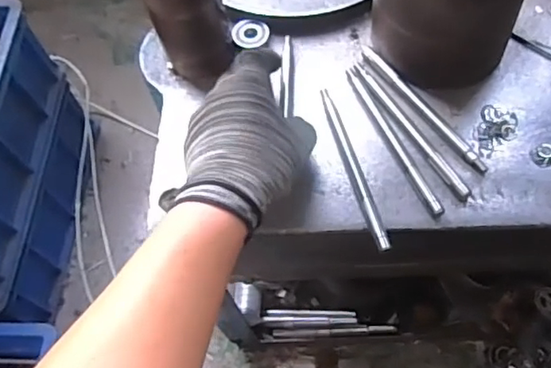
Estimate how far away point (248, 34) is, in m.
0.548
